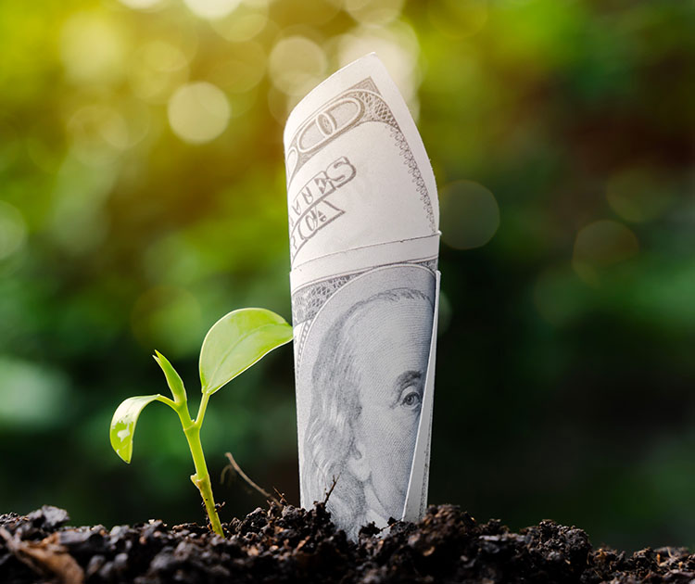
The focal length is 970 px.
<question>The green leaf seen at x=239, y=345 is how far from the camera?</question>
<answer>Roughly 0.142 m from the viewpoint.</answer>
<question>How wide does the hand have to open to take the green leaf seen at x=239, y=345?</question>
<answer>It's about 0.008 m across.</answer>
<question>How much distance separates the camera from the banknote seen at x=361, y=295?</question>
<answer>Estimated at 0.141 m.</answer>
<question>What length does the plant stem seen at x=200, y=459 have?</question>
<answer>I make the plant stem seen at x=200, y=459 about 0.019 m.</answer>
